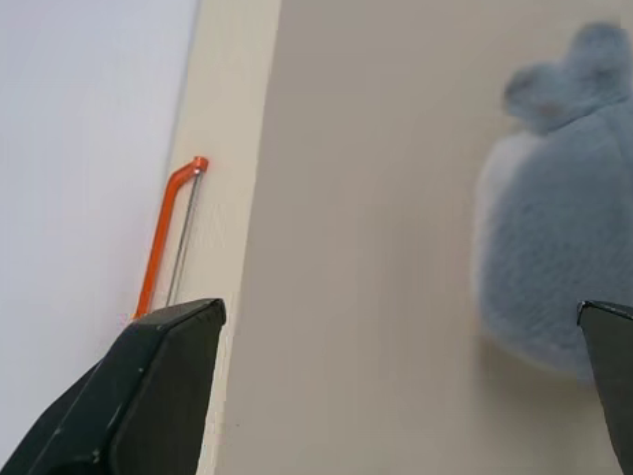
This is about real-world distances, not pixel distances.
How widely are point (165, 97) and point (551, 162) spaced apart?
642 mm

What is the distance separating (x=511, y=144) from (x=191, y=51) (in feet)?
2.114

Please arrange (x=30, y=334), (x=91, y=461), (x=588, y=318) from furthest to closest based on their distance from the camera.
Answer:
(x=30, y=334) → (x=588, y=318) → (x=91, y=461)

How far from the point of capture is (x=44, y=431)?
6.3 centimetres

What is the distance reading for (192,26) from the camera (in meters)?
0.753

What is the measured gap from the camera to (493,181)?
6.26 inches

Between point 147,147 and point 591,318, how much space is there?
653 millimetres

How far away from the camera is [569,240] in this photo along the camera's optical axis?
0.145 meters

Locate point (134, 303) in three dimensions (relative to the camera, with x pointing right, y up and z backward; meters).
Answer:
(-0.206, -0.076, -0.635)

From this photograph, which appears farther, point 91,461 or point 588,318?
point 588,318

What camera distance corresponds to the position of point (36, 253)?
60.5cm

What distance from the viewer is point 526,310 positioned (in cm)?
15.1

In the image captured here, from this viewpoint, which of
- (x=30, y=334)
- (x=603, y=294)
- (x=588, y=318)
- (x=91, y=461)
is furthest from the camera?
(x=30, y=334)

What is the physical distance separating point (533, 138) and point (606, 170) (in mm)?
21

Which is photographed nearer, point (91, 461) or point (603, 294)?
point (91, 461)

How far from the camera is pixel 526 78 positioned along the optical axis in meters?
0.152

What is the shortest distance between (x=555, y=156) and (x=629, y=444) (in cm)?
8.6

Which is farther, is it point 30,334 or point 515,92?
point 30,334

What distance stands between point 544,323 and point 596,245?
0.086 ft

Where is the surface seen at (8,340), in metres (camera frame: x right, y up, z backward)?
(-0.317, -0.107, -0.577)

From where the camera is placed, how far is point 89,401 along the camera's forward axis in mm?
65

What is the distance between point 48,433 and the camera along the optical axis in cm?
6.3

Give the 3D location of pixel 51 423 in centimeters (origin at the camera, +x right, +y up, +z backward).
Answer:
(-3.1, -2.2, -6.4)
